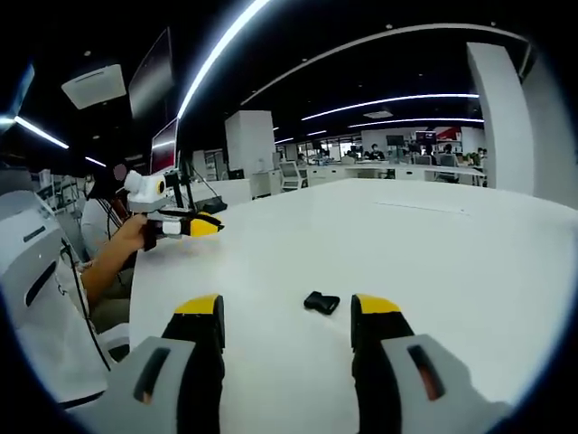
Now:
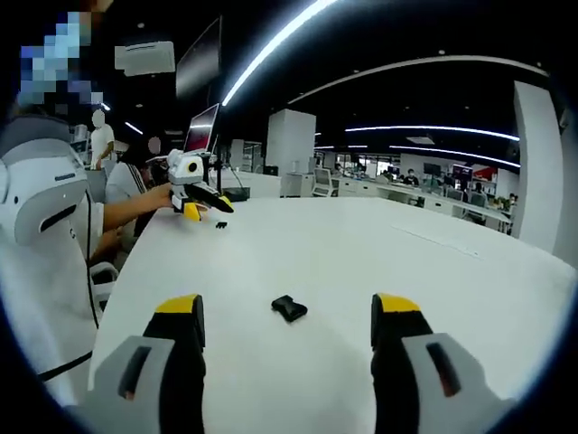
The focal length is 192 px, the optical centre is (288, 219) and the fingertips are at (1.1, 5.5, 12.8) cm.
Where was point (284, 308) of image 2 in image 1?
[318, 304]
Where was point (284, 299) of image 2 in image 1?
[314, 296]
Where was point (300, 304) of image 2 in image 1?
[330, 296]
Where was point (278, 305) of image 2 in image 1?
[311, 303]
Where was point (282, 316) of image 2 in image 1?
[318, 311]
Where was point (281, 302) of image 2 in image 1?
[312, 299]
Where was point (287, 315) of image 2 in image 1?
[324, 309]
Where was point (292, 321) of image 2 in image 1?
[330, 314]
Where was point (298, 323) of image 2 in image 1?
[335, 314]
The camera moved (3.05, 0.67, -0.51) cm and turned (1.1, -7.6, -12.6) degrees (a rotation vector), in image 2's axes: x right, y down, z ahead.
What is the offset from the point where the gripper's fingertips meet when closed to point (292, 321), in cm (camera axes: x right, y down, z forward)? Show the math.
In image 1: (330, 314)
Lens distortion: small
Corrected for the turn = (330, 314) rotated by (-1.1, 7.6, 12.6) degrees = (334, 332)
Parallax in x = 334 - 292 = 42 px
Pixels from centre = 334 - 288 = 46 px
Depth = (focal length × move right - pixels from centre × move ahead) / parallax = (192 × 3.05 - 46 × (-0.51)) / 42 = (585.6 - (-23.46)) / 42 = 609.06 / 42 = 14.5 cm
Right of the camera ≈ 0.3 cm
Down from the camera ≈ 8.6 cm
From the fingertips = (right, down, depth) - fingertips = (0.3, 8.6, 14.5) - (1.1, 5.5, 12.8) = (-0.8, 3.1, 1.7) cm
Is that point where the fingertips would close? no
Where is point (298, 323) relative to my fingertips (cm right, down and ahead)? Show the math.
In image 1: (335, 314)
Lens distortion: significant, but it mostly cancels in the depth
Corrected for the turn = (335, 314) rotated by (-1.1, 7.6, 12.6) degrees = (340, 333)
Parallax in x = 340 - 298 = 42 px
Pixels from centre = 340 - 288 = 52 px
Depth = (focal length × move right - pixels from centre × move ahead) / parallax = (192 × 3.05 - 52 × (-0.51)) / 42 = (585.6 - (-26.52)) / 42 = 612.12 / 42 = 14.6 cm
Right of the camera ≈ 0.8 cm
Down from the camera ≈ 8.8 cm
From the fingertips = (right, down, depth) - fingertips = (0.8, 8.8, 14.6) - (1.1, 5.5, 12.8) = (-0.3, 3.3, 1.8) cm
Is that point where the fingertips would close? no
